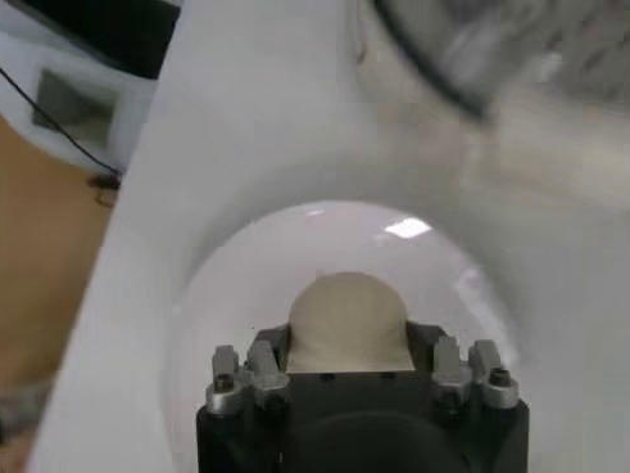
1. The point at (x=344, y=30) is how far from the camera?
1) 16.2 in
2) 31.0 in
1)
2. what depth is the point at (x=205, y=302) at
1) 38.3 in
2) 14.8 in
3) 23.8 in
2)
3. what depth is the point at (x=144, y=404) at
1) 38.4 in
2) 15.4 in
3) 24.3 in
2)
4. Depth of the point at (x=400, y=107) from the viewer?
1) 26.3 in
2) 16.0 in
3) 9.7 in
2)
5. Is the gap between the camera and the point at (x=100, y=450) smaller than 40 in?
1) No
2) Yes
2)
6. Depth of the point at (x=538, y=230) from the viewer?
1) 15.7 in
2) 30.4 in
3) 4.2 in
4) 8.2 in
1)
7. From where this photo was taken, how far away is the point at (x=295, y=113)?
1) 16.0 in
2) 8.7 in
1)
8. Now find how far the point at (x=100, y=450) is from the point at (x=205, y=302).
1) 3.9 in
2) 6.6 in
2)
